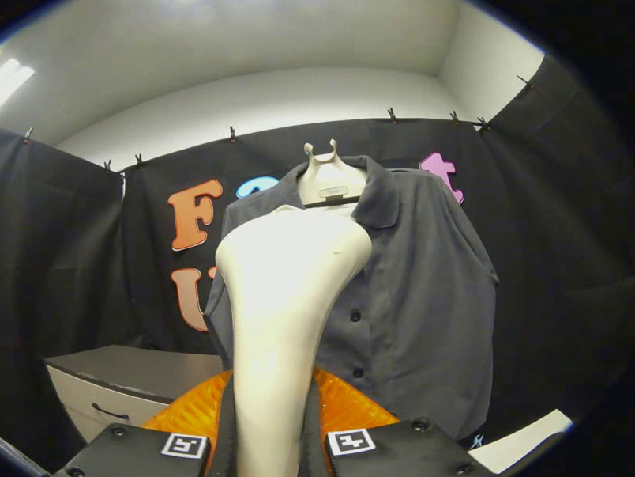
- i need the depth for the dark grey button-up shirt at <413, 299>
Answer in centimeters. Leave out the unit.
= 35.1
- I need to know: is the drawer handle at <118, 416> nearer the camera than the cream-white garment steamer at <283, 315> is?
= Nope
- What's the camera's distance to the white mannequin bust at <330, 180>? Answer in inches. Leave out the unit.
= 17.9
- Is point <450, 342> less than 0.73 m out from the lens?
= Yep
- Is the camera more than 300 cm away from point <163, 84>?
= Nope
